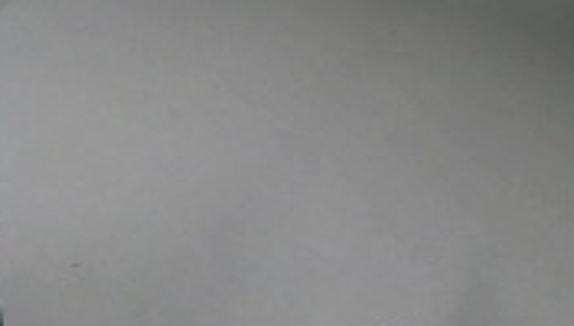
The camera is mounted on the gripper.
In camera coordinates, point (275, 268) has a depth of 15.7 centimetres.
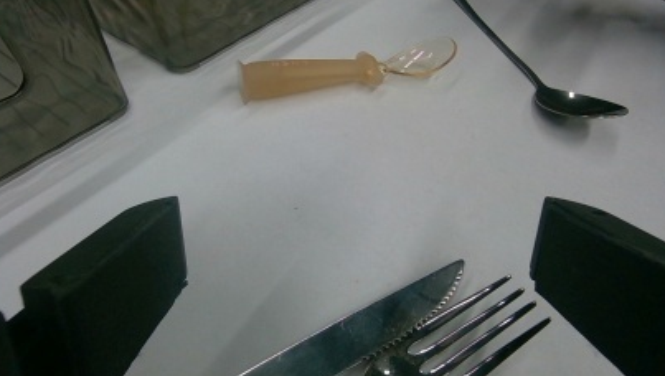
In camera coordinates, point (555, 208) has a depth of 7.8 centimetres.
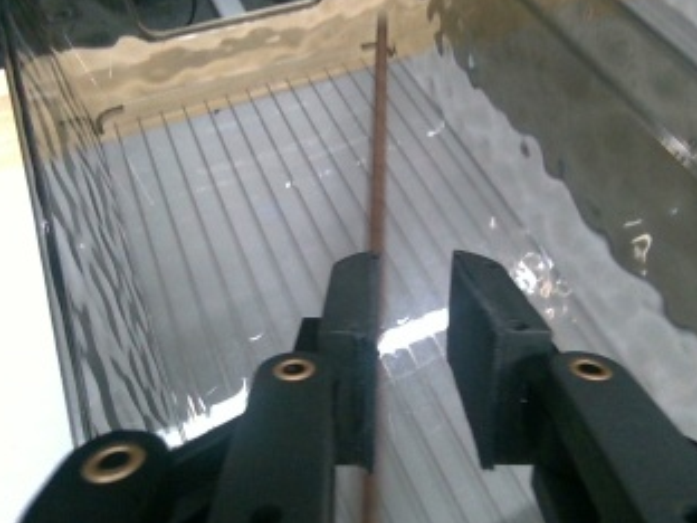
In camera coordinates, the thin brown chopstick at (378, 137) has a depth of 22.2 centimetres.
